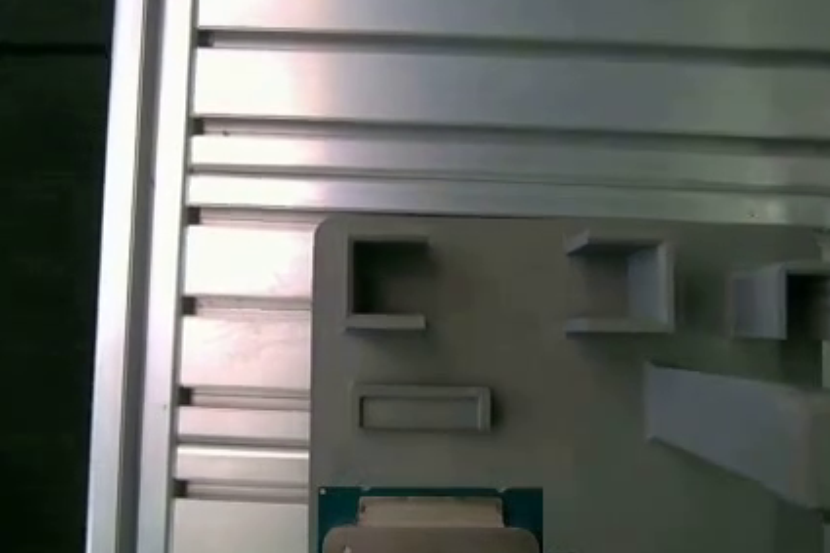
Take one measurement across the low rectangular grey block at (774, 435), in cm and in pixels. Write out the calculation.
True span ≈ 2.9 cm
Opposite edges: (767, 490), (781, 383)
Span in pixels = √((781 − 767)² + (490 − 383)²) = 108 px
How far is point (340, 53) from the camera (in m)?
0.346
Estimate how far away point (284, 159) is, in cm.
34.5
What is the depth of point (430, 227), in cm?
33.4
